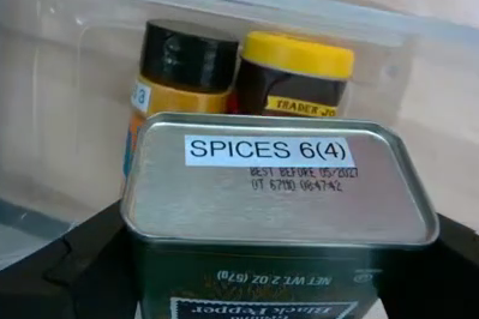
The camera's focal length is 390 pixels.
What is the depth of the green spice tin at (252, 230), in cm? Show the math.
Actual size ≈ 5.7 cm
Endpoints: (130, 230), (437, 230)
Size in pixels = 437 - 130 = 307 px
Depth = focal length * actual size / size in pixels = 390 * 5.7 / 307 = 7.2 cm
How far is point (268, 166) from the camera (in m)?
0.079
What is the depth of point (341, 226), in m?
0.071
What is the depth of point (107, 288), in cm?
7.4
